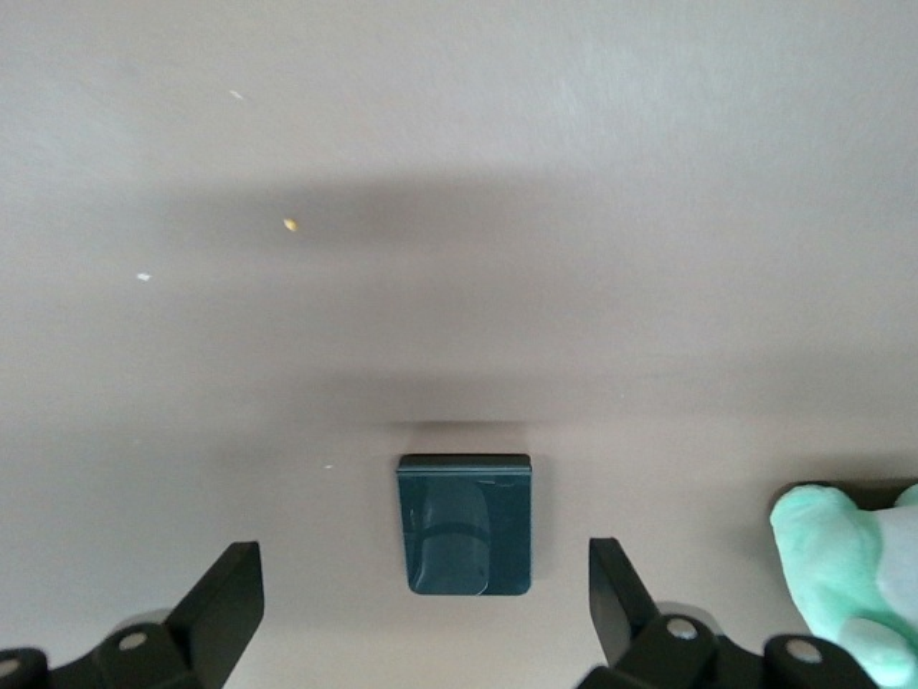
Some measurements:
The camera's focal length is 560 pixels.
From the lens, the pale green soft toy is about 23.5 centimeters away.
From the fingertips, the distance to the phone comes to 13.2 centimeters.
The up/down offset of the pale green soft toy from the tool axis, in the gripper's frame, is 4.6 centimeters down.
Lining my fingers up with the pale green soft toy takes a sideways move of 17.6 centimeters to the right.
